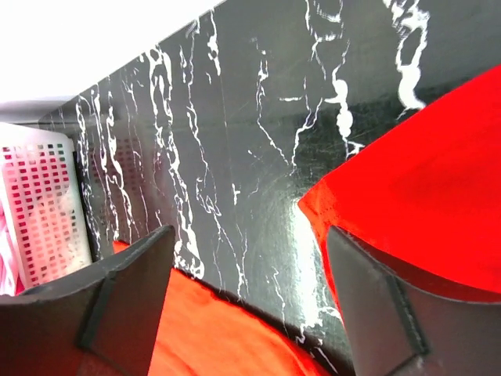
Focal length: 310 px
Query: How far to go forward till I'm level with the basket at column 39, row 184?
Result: 8.4 in
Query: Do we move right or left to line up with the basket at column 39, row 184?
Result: left
